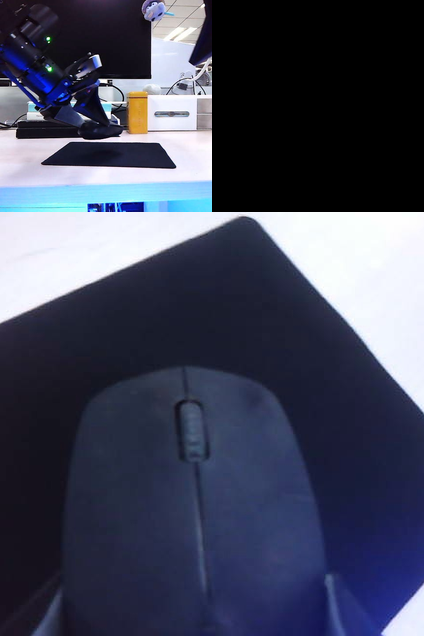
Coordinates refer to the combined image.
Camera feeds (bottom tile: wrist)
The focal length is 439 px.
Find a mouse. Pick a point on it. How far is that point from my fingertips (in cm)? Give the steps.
Where the fingertips would meet: at (195, 580), depth ≈ 9.5 cm
Mouse: at (193, 501), depth ≈ 9.5 cm
Forward = object depth − fingertip depth = 9.5 − 9.5 = 0.0 cm
Right of the fingertips ≈ -0.1 cm
Down from the fingertips ≈ -1.7 cm
Straight-line distance = √(forward² + right² + down²) = √(0.0² + (-0.1)² + (-1.7)²) = 1.7 cm
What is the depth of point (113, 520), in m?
0.095
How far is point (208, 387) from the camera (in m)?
0.118
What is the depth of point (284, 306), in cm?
20.7
